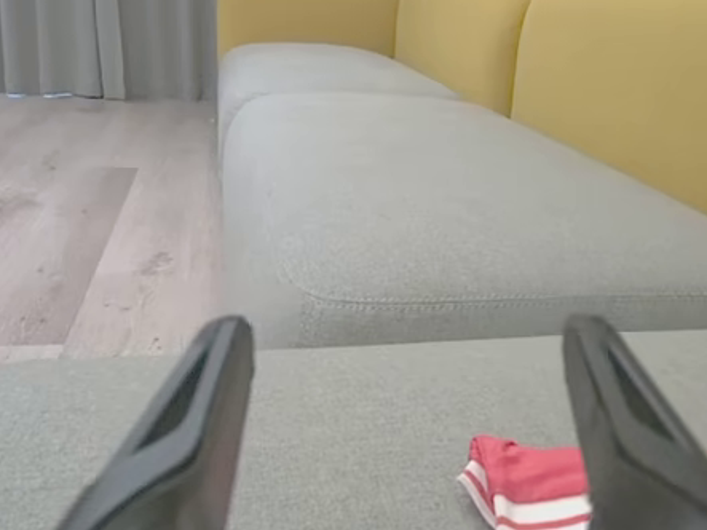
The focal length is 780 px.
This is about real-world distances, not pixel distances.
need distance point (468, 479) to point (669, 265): roughly 49.1 cm
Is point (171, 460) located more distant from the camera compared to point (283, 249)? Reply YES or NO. NO
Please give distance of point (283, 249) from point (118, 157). roughly 187.7 cm
